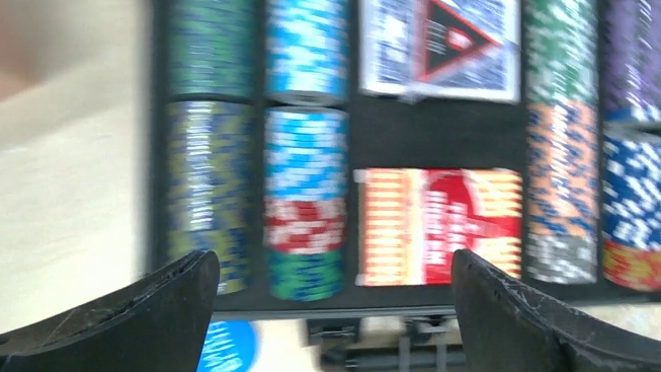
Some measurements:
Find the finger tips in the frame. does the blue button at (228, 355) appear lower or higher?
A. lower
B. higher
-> A
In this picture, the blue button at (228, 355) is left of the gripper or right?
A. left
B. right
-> A
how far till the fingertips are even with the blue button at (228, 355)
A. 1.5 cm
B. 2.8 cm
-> B
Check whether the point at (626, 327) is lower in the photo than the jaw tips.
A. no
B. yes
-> B
